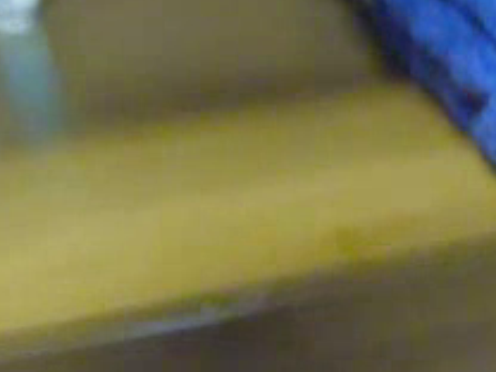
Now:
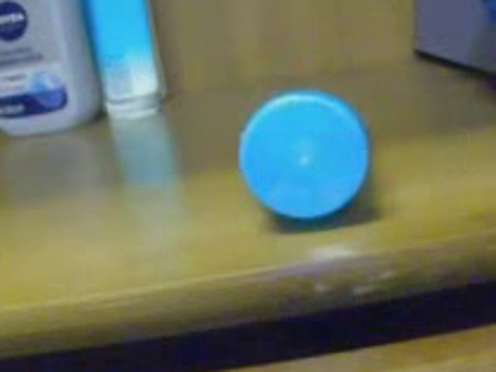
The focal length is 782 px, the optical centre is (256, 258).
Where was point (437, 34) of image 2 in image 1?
out of view
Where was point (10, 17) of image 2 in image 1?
out of view
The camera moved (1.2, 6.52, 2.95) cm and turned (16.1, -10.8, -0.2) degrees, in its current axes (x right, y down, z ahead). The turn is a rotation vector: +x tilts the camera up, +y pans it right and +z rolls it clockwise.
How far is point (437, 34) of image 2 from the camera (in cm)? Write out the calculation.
In image 1: out of view, so can't triangulate
Estimated depth ≈ 45.2 cm
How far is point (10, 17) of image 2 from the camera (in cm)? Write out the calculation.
In image 1: out of view, so can't triangulate
Estimated depth ≈ 38.4 cm
